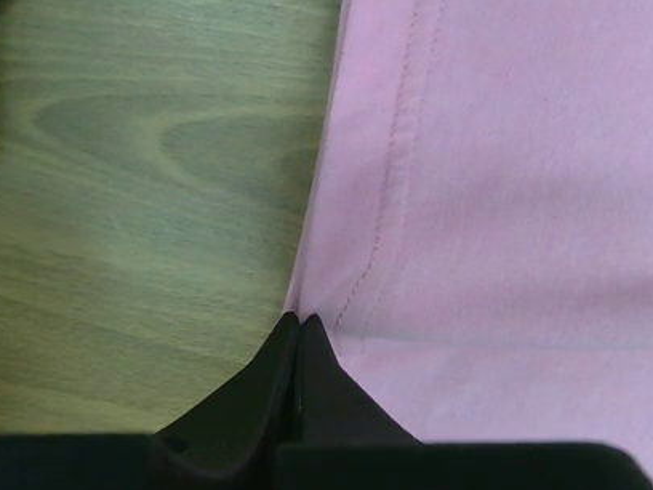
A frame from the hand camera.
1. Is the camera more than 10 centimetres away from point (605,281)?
Yes.
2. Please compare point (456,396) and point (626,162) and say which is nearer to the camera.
Point (626,162).
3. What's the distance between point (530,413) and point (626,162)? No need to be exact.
About 8 centimetres.
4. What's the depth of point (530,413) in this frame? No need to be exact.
About 20 centimetres.
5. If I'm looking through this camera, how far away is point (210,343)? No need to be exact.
About 20 centimetres.
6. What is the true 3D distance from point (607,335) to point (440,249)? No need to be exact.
About 6 centimetres.
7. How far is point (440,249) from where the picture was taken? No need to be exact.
About 18 centimetres.
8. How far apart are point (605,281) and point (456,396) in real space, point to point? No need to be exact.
About 6 centimetres.
